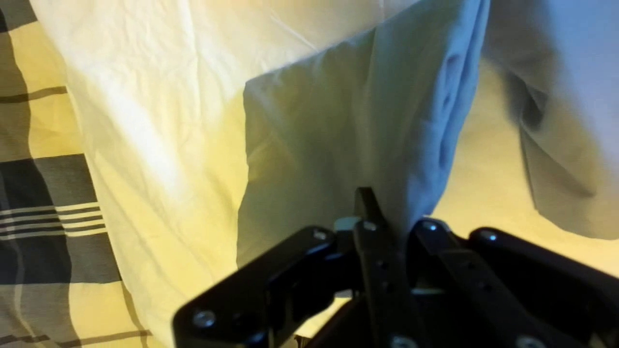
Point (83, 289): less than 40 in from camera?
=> yes
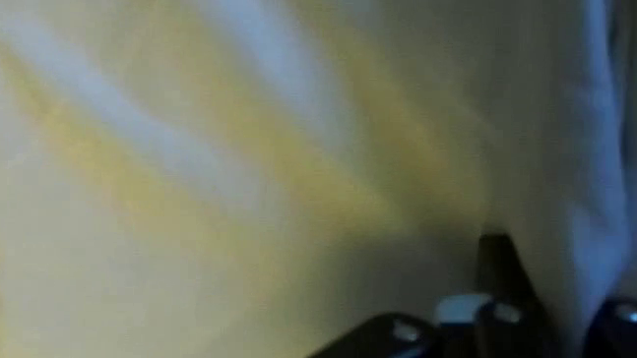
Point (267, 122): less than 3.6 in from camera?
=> no
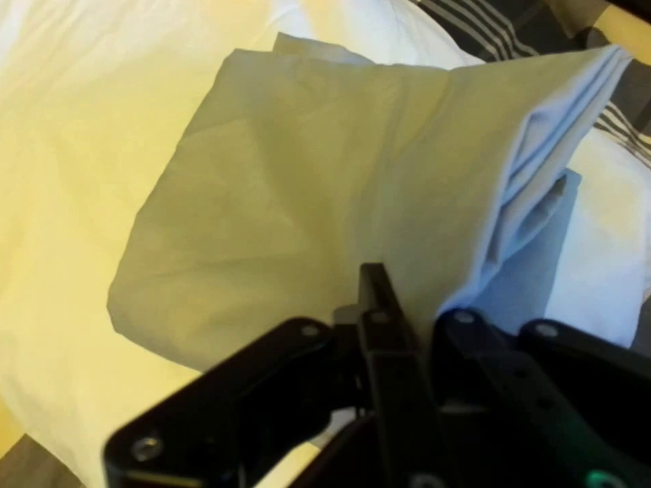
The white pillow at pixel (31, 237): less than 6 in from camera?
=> no
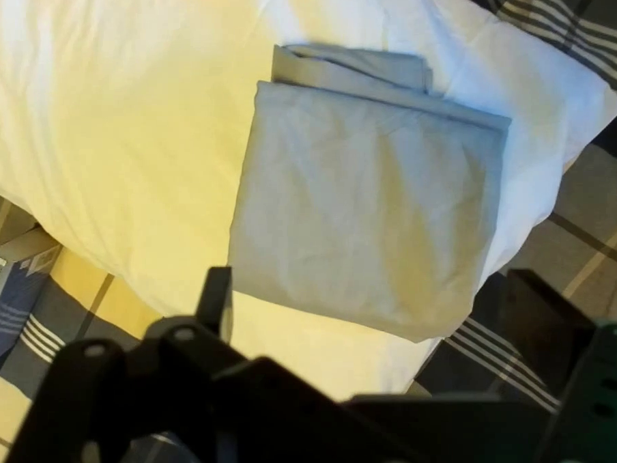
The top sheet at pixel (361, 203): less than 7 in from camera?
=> no
